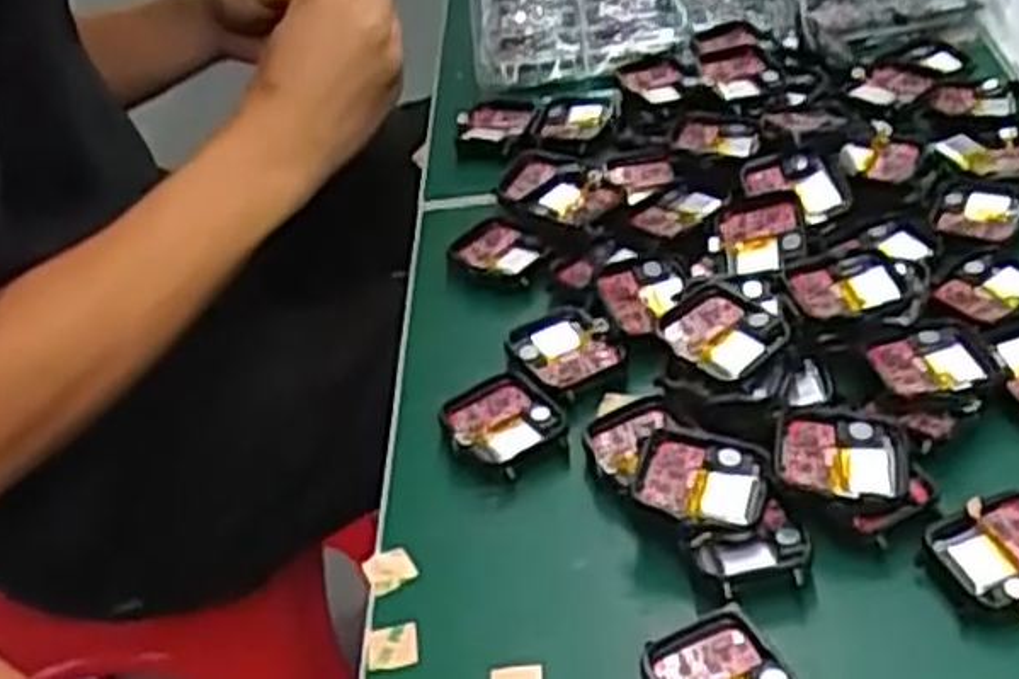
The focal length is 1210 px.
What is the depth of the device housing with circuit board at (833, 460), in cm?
39.7
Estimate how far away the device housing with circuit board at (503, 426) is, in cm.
44.3
